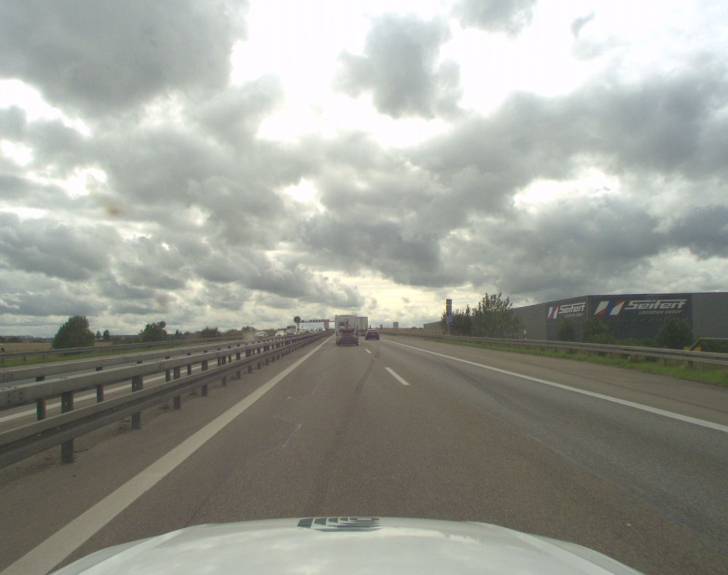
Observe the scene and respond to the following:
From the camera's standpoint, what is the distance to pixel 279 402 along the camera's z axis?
33.5 feet

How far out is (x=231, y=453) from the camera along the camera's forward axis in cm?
586

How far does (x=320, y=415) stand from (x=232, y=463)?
3212mm

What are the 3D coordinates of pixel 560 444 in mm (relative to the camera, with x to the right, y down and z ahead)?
(2469, 1969, 6364)

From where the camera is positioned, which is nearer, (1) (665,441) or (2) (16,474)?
(2) (16,474)

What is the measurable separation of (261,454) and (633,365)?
1668 centimetres

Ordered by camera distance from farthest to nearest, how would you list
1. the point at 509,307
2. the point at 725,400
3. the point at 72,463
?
1. the point at 509,307
2. the point at 725,400
3. the point at 72,463

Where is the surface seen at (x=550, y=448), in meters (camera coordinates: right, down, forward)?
(2.27, 1.96, 6.15)

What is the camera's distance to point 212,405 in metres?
9.75

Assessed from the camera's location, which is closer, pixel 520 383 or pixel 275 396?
pixel 275 396

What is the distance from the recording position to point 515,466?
529cm

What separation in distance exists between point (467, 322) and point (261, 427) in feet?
196

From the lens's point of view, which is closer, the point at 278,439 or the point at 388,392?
the point at 278,439

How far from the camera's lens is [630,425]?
25.1ft

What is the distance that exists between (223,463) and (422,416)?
3.77m

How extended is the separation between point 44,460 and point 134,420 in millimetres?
1983

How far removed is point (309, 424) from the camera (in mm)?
7728

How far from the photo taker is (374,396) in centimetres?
1088

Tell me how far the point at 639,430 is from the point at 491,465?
319cm

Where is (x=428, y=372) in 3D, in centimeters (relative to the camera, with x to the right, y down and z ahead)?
(212, 285, 1690)

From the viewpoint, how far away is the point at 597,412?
8.79 meters

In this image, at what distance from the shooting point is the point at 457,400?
10137 mm

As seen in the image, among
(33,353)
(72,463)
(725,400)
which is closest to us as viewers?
(72,463)
